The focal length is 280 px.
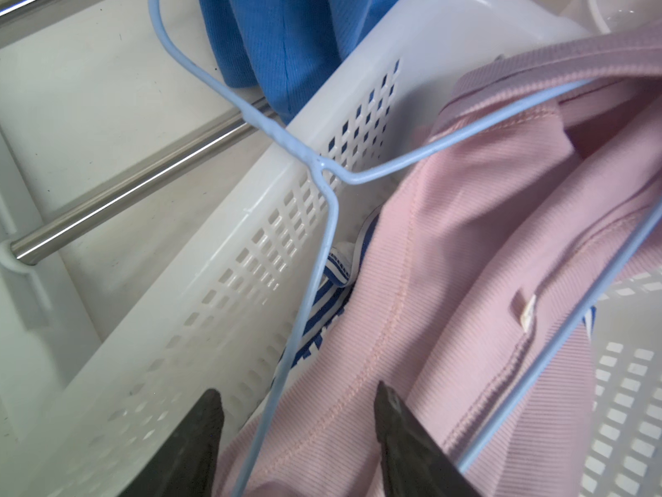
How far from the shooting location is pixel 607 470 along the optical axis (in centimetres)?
17.8

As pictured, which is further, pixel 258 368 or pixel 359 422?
pixel 258 368

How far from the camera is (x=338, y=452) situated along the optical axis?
0.116 m

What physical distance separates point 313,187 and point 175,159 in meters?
0.101

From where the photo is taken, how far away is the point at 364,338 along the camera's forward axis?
12.8 cm

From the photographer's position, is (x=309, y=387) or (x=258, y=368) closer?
(x=309, y=387)

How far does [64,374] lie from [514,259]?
229 millimetres

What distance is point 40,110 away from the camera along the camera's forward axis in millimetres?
192

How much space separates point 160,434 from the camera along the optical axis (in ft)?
0.455

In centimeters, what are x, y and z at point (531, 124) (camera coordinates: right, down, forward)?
(8.9, -5.3, 13.5)

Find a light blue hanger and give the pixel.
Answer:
(312,276)

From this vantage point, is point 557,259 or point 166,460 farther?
point 557,259

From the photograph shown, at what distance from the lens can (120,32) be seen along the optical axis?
212 mm

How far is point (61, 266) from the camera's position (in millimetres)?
172

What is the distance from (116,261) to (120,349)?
5.12 inches

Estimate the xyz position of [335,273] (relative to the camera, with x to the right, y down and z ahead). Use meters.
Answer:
(0.002, 0.015, 0.177)

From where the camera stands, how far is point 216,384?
0.547 feet

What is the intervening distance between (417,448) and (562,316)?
10.7 cm
